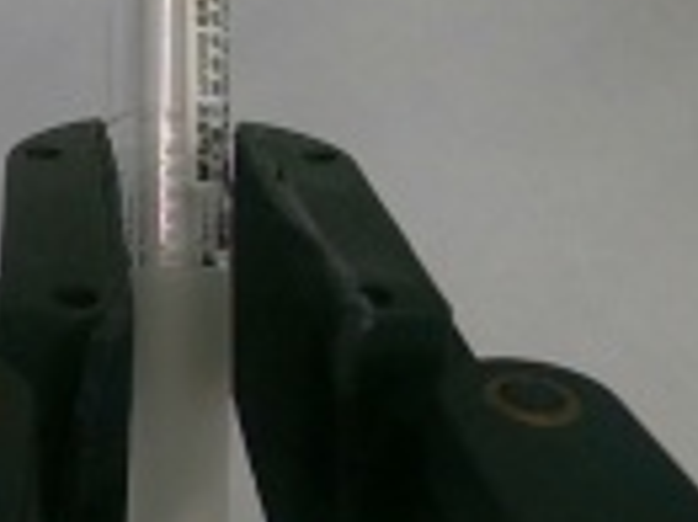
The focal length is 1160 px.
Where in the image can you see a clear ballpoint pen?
(173, 109)

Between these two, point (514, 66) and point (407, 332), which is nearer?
point (407, 332)

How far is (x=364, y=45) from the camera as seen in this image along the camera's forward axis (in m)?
0.193

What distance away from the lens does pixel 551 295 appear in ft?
0.664

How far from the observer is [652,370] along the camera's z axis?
0.687ft

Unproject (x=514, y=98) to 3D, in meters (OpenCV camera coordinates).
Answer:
(0.027, -0.028, 0.205)

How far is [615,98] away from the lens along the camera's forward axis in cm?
21.5

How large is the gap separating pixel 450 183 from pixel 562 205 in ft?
0.070

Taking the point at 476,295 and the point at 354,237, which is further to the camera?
the point at 476,295

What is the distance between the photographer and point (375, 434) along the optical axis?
0.082 m

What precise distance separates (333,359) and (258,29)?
0.112 m

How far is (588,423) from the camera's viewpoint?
78 mm

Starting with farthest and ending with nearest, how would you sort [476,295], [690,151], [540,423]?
[690,151] > [476,295] > [540,423]

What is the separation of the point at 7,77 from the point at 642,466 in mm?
120

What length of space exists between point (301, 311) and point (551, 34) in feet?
0.442

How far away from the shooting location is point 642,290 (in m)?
0.211

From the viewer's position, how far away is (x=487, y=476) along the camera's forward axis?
0.071 meters

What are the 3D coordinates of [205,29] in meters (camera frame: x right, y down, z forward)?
(-0.012, -0.019, 0.093)
